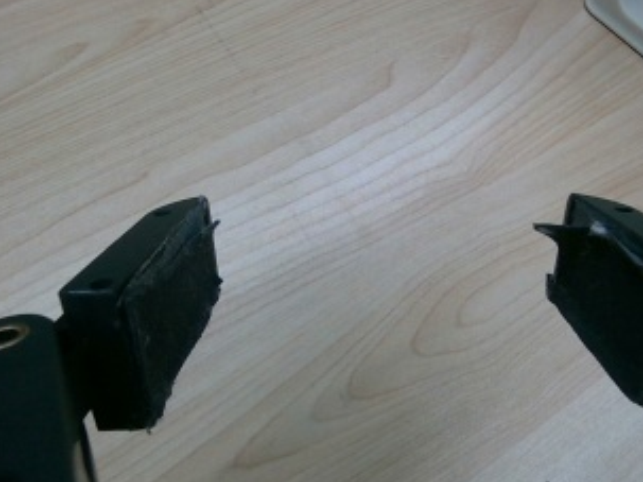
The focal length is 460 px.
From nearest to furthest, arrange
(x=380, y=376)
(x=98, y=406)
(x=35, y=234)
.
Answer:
(x=98, y=406)
(x=380, y=376)
(x=35, y=234)

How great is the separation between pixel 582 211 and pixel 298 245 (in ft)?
0.407

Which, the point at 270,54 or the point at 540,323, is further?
the point at 270,54

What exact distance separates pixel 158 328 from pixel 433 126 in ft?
0.589

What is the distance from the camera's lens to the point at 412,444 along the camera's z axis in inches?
6.44

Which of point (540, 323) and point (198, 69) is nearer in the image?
point (540, 323)

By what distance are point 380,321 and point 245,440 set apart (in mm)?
66

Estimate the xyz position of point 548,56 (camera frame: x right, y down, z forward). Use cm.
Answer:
(12.4, -10.1, 24.1)

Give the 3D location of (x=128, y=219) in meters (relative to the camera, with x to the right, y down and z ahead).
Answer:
(-0.084, -0.009, 0.207)

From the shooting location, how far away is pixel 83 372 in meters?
0.075

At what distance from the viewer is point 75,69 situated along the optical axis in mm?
245

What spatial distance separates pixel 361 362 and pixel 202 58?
6.95 inches

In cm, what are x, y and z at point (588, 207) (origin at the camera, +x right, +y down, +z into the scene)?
(5.6, -0.7, 9.3)

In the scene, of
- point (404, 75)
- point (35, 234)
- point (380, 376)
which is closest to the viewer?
point (380, 376)

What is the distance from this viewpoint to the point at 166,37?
0.831 ft

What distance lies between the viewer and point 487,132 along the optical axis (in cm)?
22.1

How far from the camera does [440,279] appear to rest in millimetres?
190

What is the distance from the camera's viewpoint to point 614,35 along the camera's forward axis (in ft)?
0.809

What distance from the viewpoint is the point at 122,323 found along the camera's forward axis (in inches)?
2.83

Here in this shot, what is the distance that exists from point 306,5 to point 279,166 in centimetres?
11.1

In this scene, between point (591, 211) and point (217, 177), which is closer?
point (591, 211)

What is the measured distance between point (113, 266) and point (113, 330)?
1.2 cm

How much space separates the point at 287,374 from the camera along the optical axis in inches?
6.94
